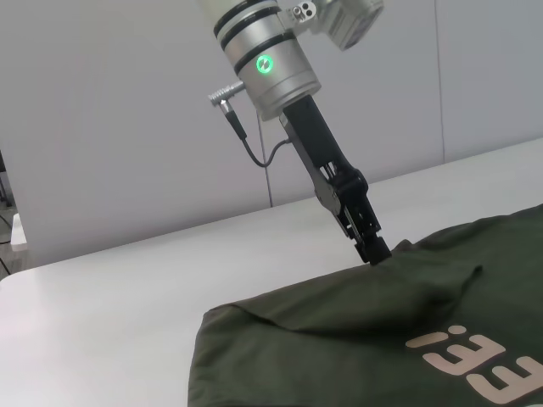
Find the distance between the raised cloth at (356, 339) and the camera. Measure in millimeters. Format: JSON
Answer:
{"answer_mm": 418}
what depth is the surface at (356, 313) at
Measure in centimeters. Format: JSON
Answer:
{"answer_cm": 46.1}
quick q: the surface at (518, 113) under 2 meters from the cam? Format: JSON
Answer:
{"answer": true}
